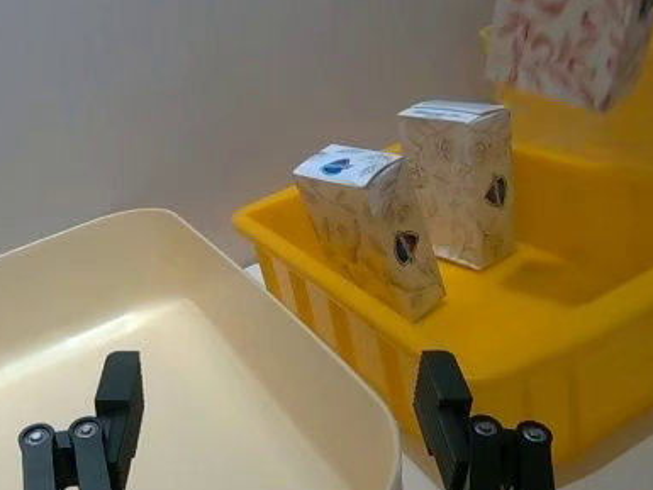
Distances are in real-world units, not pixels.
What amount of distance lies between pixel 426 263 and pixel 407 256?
0.017 m

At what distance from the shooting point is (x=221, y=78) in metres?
0.475

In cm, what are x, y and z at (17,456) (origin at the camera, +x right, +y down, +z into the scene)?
(-17.7, 12.2, 36.6)

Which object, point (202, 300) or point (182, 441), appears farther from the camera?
point (202, 300)

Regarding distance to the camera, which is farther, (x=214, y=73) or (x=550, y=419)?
(x=214, y=73)

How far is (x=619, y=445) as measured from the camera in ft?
0.968

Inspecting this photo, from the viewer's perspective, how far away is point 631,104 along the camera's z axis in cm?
43.7

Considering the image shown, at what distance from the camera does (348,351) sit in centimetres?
34.7

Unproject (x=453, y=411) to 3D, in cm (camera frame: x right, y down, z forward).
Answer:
(3.1, 4.1, 16.7)

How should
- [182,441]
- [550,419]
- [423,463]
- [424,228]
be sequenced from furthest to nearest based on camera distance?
[424,228]
[182,441]
[423,463]
[550,419]

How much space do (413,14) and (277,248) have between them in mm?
259

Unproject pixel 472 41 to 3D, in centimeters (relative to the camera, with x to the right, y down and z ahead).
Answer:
(12.0, -16.9, 57.0)

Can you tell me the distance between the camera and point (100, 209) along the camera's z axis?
461mm

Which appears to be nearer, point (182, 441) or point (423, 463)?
point (423, 463)

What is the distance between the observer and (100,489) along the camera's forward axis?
14.1cm

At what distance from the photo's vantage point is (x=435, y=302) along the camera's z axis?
0.404 meters

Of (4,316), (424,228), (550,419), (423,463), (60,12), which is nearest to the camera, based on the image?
(550,419)

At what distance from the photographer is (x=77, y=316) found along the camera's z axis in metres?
0.459

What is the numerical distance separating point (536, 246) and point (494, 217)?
1.57 inches

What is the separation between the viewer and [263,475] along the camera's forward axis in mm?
319

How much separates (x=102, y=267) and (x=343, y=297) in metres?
0.221

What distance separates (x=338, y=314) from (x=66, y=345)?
223 millimetres

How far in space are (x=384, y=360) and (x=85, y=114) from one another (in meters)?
0.267
